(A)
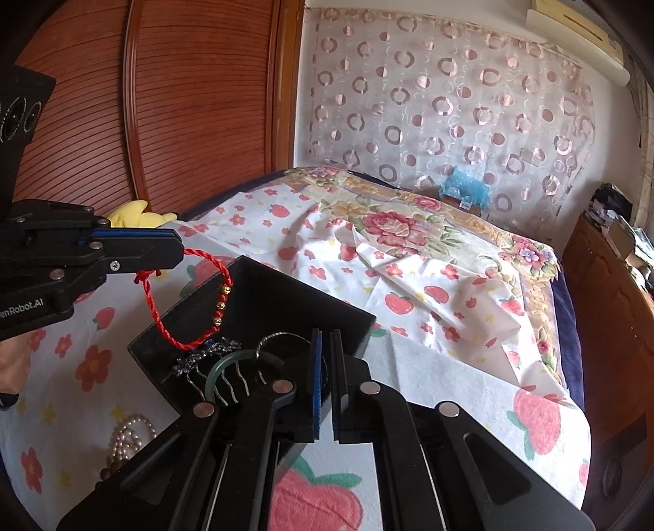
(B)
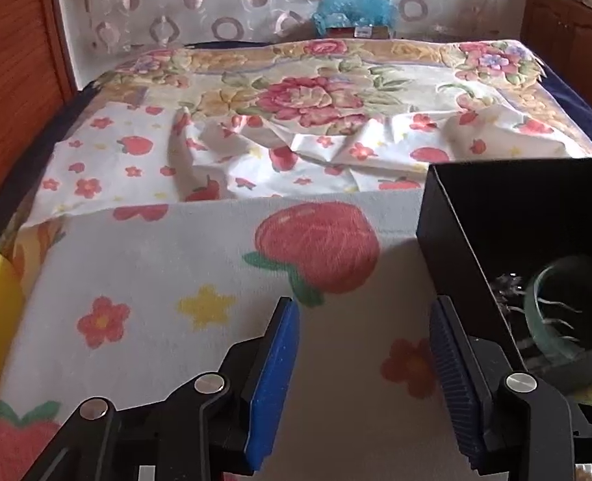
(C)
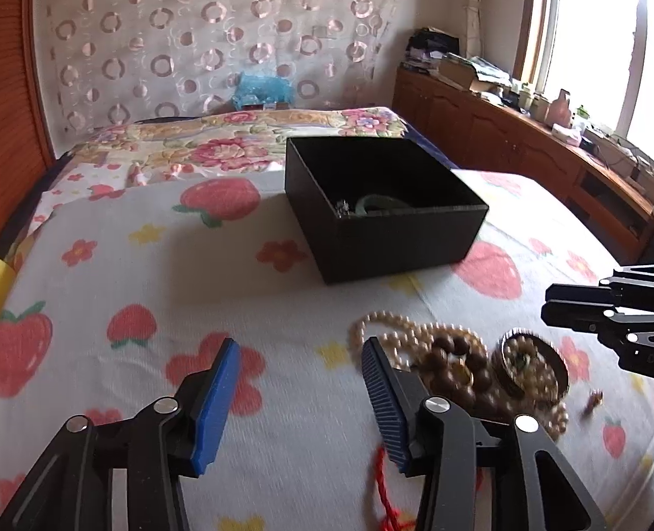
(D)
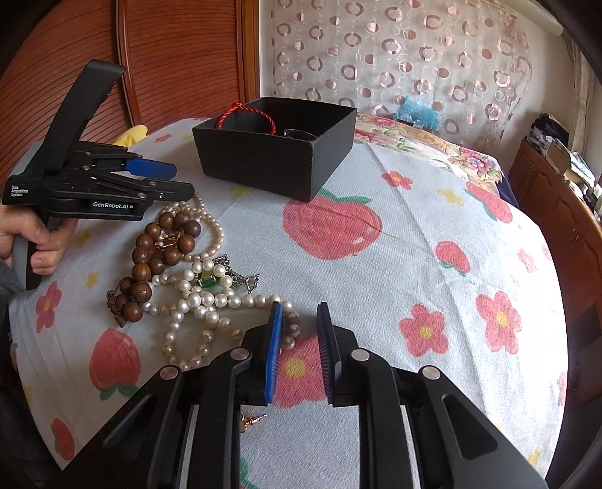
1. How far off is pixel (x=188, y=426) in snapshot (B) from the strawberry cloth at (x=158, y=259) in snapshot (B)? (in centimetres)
about 19.3 centimeters
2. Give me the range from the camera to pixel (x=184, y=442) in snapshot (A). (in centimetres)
about 5.0 centimeters
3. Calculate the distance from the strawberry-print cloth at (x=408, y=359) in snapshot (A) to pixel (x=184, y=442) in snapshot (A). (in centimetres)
about 19.4 centimeters
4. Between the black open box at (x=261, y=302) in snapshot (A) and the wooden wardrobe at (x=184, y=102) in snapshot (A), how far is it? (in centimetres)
about 90.2 centimeters
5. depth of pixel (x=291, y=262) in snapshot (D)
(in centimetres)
about 15.4 centimeters
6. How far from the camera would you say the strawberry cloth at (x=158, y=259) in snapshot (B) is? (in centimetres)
about 24.7 centimeters
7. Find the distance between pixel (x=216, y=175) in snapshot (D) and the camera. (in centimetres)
about 21.8 centimeters
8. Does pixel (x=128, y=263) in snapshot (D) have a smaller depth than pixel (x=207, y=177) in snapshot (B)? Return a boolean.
true
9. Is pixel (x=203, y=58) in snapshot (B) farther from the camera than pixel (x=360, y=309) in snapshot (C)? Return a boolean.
true
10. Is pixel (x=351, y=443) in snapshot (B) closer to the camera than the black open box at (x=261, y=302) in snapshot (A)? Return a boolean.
true
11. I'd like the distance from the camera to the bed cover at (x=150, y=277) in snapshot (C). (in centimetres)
about 19.7 centimeters
